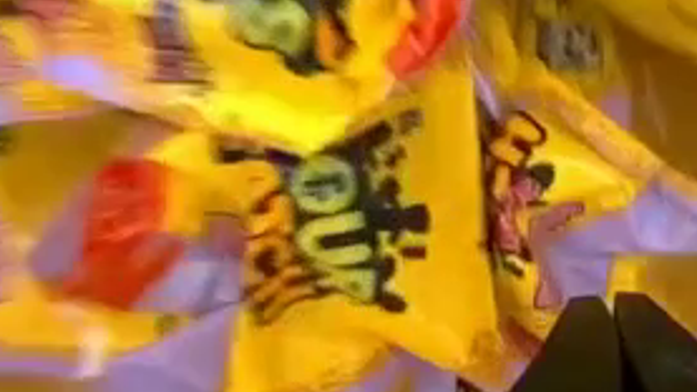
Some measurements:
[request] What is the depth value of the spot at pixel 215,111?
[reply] about 121 millimetres
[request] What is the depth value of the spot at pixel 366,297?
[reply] about 121 millimetres
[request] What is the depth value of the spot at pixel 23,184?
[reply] about 155 millimetres
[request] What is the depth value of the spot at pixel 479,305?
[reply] about 119 millimetres
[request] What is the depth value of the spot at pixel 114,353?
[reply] about 152 millimetres
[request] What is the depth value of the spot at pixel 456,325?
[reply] about 119 millimetres
